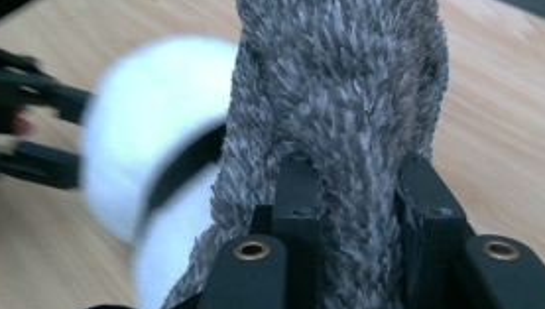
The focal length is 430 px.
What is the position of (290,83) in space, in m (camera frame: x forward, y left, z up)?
(0.098, -0.004, 0.016)

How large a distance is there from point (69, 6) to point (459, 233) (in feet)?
1.714

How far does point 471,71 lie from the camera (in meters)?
0.330

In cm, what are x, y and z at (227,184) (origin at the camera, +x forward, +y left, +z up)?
(11.3, 1.1, -0.8)

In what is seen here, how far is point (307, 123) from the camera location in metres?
0.094

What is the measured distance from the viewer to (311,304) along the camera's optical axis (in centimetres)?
7.7

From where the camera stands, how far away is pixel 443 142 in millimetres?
300

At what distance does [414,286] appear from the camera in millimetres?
78

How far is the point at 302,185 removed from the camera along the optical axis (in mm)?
86

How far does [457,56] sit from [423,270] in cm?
31.3

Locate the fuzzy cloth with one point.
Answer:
(343, 87)

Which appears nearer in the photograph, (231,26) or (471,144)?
(471,144)

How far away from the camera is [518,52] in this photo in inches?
13.05

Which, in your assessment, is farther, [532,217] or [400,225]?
[532,217]

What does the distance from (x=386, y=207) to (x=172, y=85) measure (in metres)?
0.171

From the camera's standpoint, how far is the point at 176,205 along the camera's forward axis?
0.670 feet

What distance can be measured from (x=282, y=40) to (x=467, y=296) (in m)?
0.068

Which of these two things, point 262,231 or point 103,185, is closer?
point 262,231
